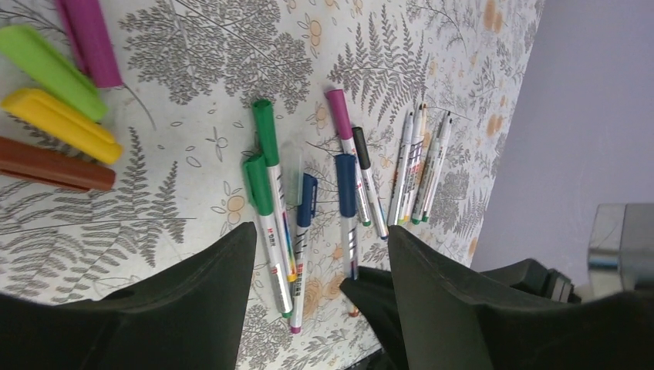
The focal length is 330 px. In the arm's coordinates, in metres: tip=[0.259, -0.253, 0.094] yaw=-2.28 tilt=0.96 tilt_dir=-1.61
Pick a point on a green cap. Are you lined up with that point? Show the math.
Green cap: at (262, 107)
Spot straight below the gripper: (219, 186)
Gap right in the picture ≈ 0.028 m
Gap up in the picture ≈ 0.048 m
Picture right, in the arm's axes = (cos(yaw), sin(yaw)) = (cos(-2.28), sin(-2.28)) = (-0.651, -0.759)
Picture up, in the arm's axes = (-sin(yaw), cos(yaw)) = (0.759, -0.651)
Move = gap right * picture right + gap up * picture up = 0.028 * (-0.651, -0.759) + 0.048 * (0.759, -0.651) = (0.018, -0.053) m
Target = tip + move = (0.259, -0.253) + (0.018, -0.053) = (0.277, -0.306) m
Distance to move = sqrt(0.018^2 + (-0.053)^2) = 0.056 m
Lined up (within 0.02 m)? 0.056 >= 0.02, so no
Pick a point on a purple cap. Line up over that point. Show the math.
Purple cap: at (335, 95)
Spot straight below the gripper: (219, 186)
Gap right in the picture ≈ 0.096 m
Gap up in the picture ≈ 0.051 m
Picture right, in the arm's axes = (cos(yaw), sin(yaw)) = (cos(-2.28), sin(-2.28)) = (-0.651, -0.759)
Picture up, in the arm's axes = (-sin(yaw), cos(yaw)) = (0.759, -0.651)
Move = gap right * picture right + gap up * picture up = 0.096 * (-0.651, -0.759) + 0.051 * (0.759, -0.651) = (-0.024, -0.106) m
Target = tip + move = (0.259, -0.253) + (-0.024, -0.106) = (0.235, -0.359) m
Distance to move = sqrt((-0.024)^2 + (-0.106)^2) = 0.109 m
Already lined up (within 0.02 m)? 0.109 >= 0.02, so no
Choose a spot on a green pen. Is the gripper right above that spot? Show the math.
Green pen: at (257, 185)
Spot straight below the gripper: (219, 186)
Gap right in the picture ≈ 0.021 m
Gap up in the picture ≈ -0.002 m
Picture right, in the arm's axes = (cos(yaw), sin(yaw)) = (cos(-2.28), sin(-2.28)) = (-0.651, -0.759)
Picture up, in the arm's axes = (-sin(yaw), cos(yaw)) = (0.759, -0.651)
Move = gap right * picture right + gap up * picture up = 0.021 * (-0.651, -0.759) + (-0.002) * (0.759, -0.651) = (-0.015, -0.015) m
Target = tip + move = (0.259, -0.253) + (-0.015, -0.015) = (0.244, -0.268) m
Distance to move = sqrt((-0.015)^2 + (-0.015)^2) = 0.021 m
Lined up (within 0.02 m)? 0.021 >= 0.02, so no
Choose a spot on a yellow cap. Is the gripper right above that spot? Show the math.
Yellow cap: at (30, 103)
Spot straight below the gripper: (219, 186)
Gap right in the picture ≈ -0.079 m
Gap up in the picture ≈ 0.057 m
Picture right, in the arm's axes = (cos(yaw), sin(yaw)) = (cos(-2.28), sin(-2.28)) = (-0.651, -0.759)
Picture up, in the arm's axes = (-sin(yaw), cos(yaw)) = (0.759, -0.651)
Move = gap right * picture right + gap up * picture up = -0.079 * (-0.651, -0.759) + 0.057 * (0.759, -0.651) = (0.095, 0.023) m
Target = tip + move = (0.259, -0.253) + (0.095, 0.023) = (0.354, -0.230) m
Distance to move = sqrt(0.095^2 + 0.023^2) = 0.098 m
Lined up (within 0.02 m)? 0.098 >= 0.02, so no
